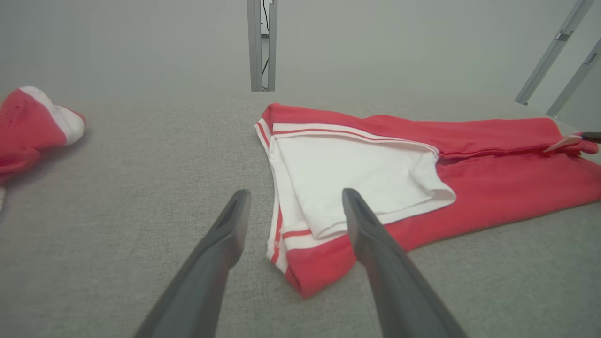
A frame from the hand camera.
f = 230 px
Which of pixel (430, 195) and pixel (99, 153) is at the greater distance from the camera? -> pixel (99, 153)
Which is the far one, pixel (403, 88) or pixel (288, 153)? -> pixel (403, 88)
Please tell me the depth of pixel (437, 65) as seen from the camera. I need it in m. -> ~0.733 m
From where this photo was taken, how far away is pixel (513, 194) in m? -> ~0.207 m
